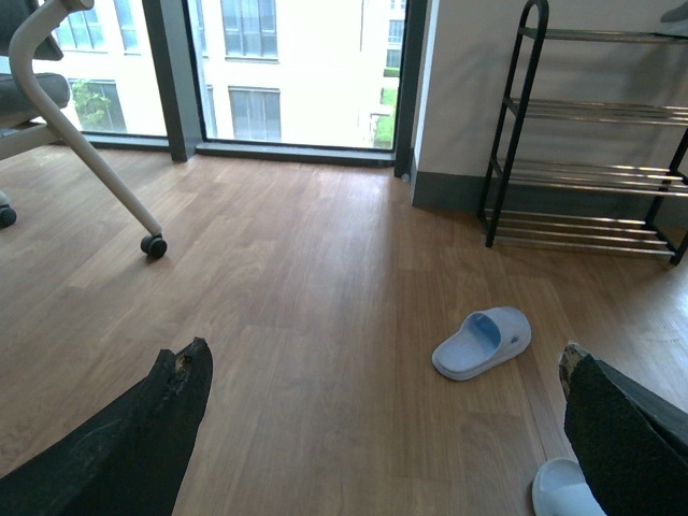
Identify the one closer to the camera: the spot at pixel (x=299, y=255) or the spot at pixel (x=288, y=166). spot at pixel (x=299, y=255)
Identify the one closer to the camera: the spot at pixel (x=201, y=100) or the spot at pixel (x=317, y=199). spot at pixel (x=317, y=199)
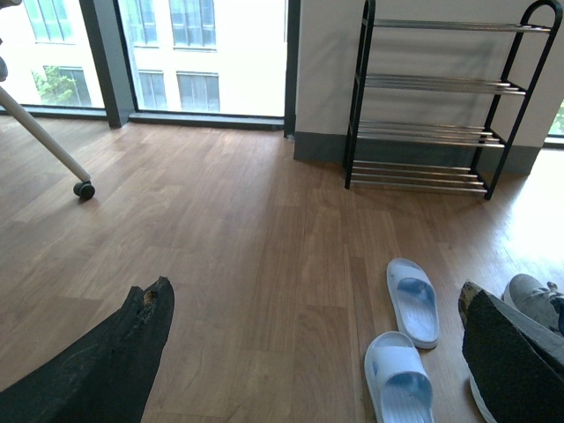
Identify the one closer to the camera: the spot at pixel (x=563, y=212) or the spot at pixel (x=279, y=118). spot at pixel (x=563, y=212)
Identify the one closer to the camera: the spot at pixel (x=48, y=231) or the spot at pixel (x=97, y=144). spot at pixel (x=48, y=231)
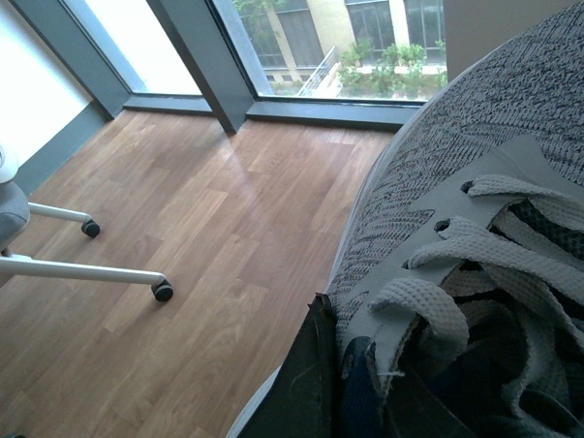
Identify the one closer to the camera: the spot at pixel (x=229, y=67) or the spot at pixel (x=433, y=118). spot at pixel (x=433, y=118)
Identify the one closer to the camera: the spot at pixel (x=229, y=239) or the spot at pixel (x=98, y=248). spot at pixel (x=229, y=239)
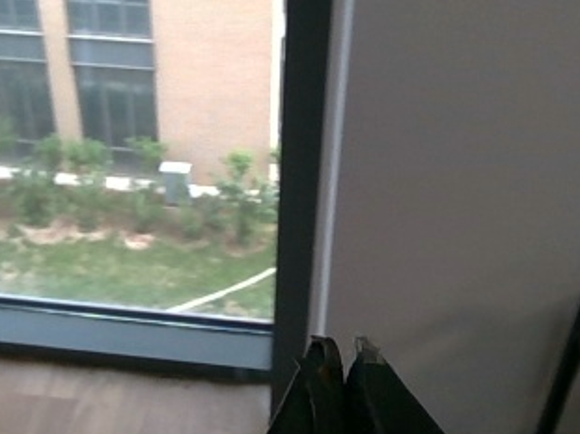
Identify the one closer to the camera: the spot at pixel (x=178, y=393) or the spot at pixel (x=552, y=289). spot at pixel (x=552, y=289)
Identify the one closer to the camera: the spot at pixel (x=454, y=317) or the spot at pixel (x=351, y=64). spot at pixel (x=351, y=64)
